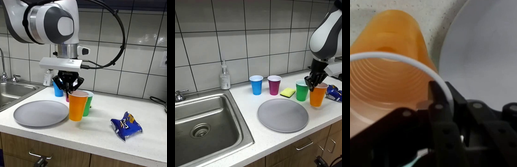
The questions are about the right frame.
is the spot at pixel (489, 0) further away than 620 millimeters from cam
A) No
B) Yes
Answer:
A) No
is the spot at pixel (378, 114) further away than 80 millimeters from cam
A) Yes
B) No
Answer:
A) Yes
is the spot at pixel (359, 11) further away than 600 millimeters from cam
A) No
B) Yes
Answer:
A) No
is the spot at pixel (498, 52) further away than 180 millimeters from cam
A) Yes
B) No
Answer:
A) Yes
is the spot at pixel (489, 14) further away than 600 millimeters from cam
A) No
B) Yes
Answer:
A) No
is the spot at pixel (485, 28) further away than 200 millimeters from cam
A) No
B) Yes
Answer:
B) Yes
